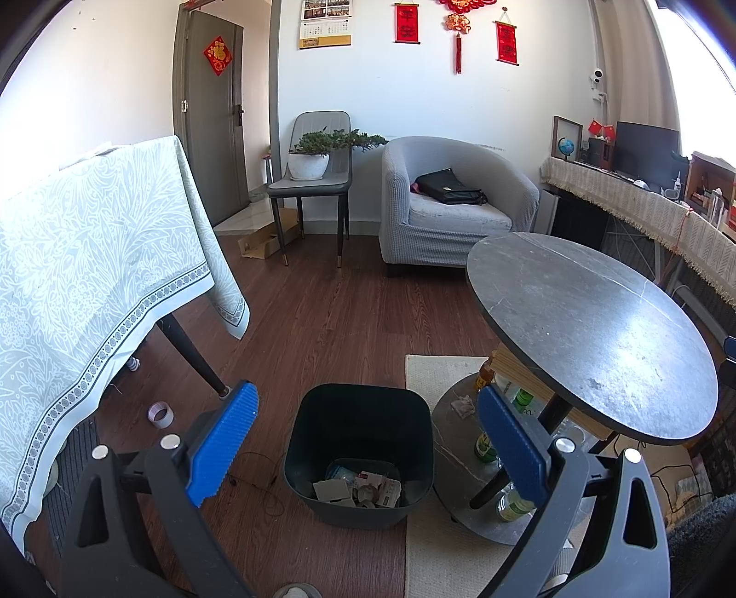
[request] What distance separates point (162, 356) from the camera? (Unit: cm) Number only.
[reply] 88.9
[request] Which is further off, point (147, 352) or point (457, 112)?
[reply] point (457, 112)
[request] How far from the camera would you say point (369, 331) is? (Unit: cm) Number only.
[reply] 104.5
